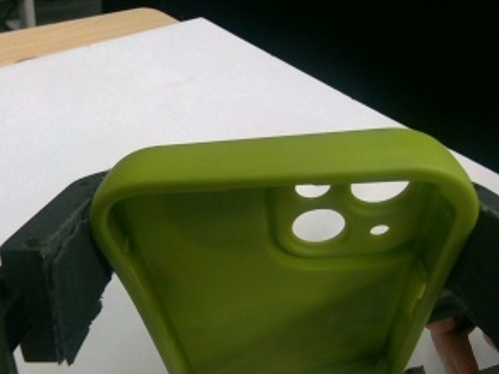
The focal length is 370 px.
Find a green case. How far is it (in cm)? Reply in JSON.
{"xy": [264, 297], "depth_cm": 9.7}
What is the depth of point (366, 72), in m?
0.892
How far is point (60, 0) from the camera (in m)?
2.057
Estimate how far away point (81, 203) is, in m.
0.078
